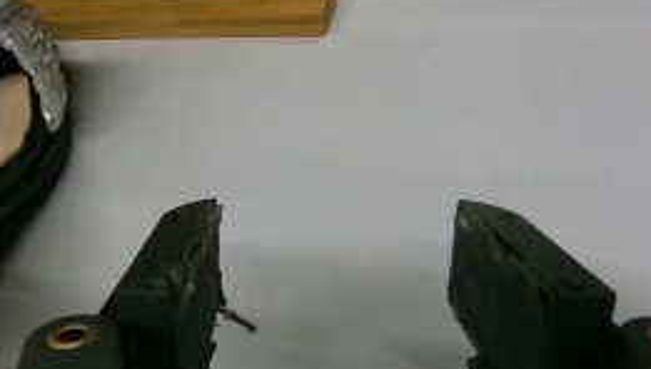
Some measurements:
Does the point at 427,173 lie beyond 30 centimeters of the camera? (yes/no) no
What distance separates the point at 599,95 from the camera? 16.2 centimeters
how far apart the point at 298,190 and the point at 420,218 3.5 centimeters
